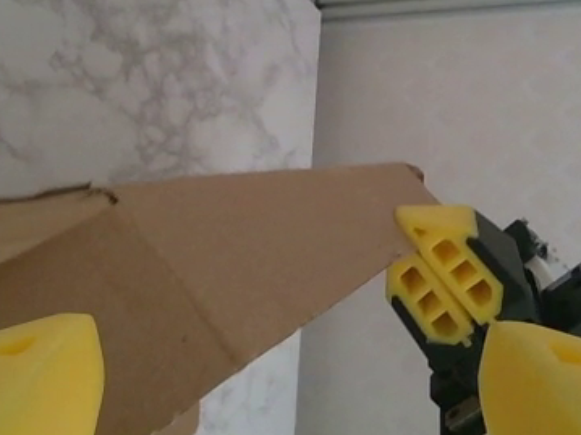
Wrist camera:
Is the pointing axis of your fingers within 1.9 inches of the box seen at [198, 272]? Yes or no? -> yes
Advance the TCP 0.7 inches along its approach direction: would it remain short of the box? Yes or no? -> yes
